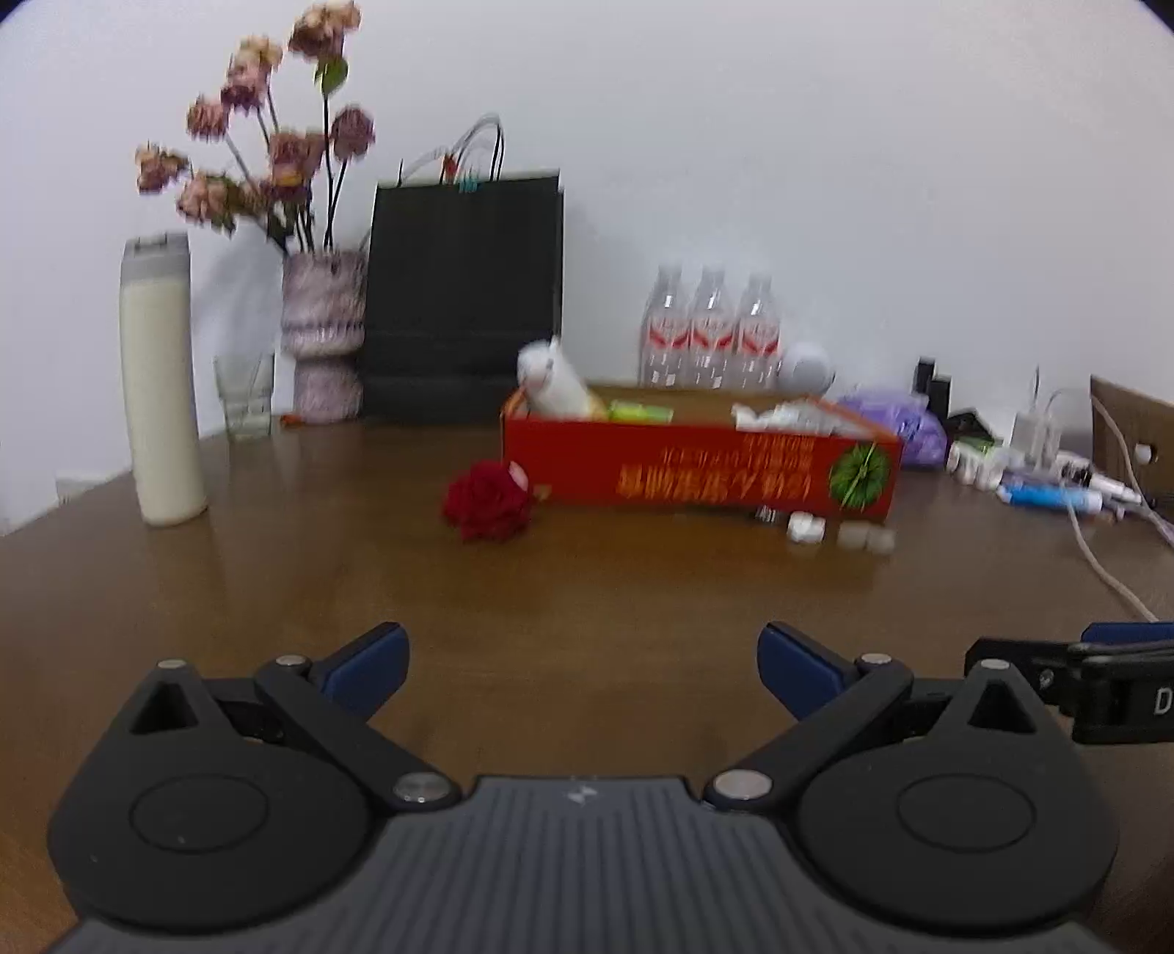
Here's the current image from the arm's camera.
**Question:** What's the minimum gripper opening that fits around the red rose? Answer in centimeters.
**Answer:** 5.7 centimeters or so.

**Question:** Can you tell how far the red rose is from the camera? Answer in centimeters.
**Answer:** I'd say 34.0 centimeters.

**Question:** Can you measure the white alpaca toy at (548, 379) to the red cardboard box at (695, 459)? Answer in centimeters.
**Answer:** My estimate is 16.3 centimeters.

